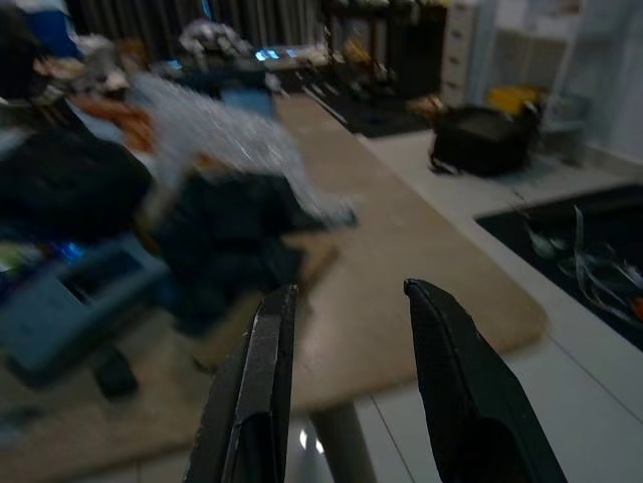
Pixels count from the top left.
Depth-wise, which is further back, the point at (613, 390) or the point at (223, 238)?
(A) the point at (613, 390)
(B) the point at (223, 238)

(A) the point at (613, 390)

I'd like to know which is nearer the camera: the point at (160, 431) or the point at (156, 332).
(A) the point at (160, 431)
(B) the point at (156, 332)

(A) the point at (160, 431)

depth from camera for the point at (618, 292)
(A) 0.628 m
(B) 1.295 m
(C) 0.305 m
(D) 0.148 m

(B) 1.295 m

